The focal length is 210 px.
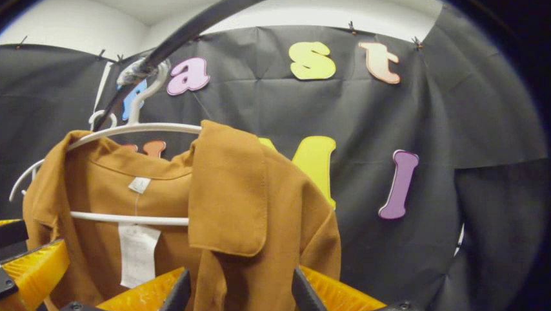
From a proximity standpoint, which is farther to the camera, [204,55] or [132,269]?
[204,55]

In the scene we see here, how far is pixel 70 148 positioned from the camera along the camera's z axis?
0.138 m

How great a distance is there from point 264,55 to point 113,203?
91.3 centimetres

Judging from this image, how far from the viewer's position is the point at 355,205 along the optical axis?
2.200 feet

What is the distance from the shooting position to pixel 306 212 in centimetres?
16.0

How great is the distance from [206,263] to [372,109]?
0.815m

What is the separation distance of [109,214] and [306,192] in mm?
197

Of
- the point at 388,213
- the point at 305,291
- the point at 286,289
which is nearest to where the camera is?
the point at 305,291

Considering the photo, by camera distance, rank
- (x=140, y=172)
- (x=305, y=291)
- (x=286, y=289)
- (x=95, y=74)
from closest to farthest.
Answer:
1. (x=305, y=291)
2. (x=286, y=289)
3. (x=140, y=172)
4. (x=95, y=74)

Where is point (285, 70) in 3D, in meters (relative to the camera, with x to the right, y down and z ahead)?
(0.056, -0.417, 0.834)

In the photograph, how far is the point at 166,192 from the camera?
0.577ft

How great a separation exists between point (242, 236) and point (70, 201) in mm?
190

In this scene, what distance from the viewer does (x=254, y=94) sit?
81.0 centimetres

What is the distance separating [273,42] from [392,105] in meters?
0.607

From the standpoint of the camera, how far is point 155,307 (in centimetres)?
6.3

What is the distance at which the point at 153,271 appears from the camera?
150 millimetres

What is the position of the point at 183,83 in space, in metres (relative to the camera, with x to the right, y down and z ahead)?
(-0.401, -0.398, 0.852)

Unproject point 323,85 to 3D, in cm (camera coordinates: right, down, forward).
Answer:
(20.2, -32.6, 80.0)

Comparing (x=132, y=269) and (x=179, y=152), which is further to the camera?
(x=179, y=152)

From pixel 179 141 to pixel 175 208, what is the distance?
2.199ft

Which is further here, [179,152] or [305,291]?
[179,152]

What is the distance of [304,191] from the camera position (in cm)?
16.5

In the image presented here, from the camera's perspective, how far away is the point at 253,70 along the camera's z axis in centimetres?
84.7
